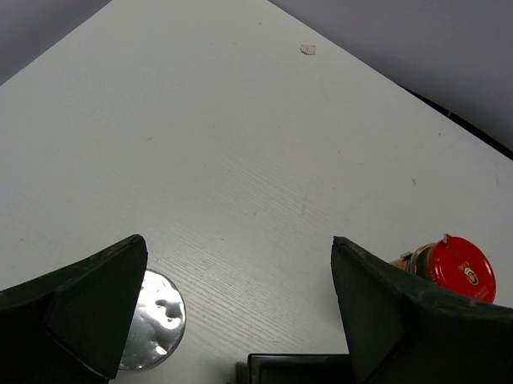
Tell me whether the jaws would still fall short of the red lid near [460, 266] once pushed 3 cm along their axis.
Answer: yes
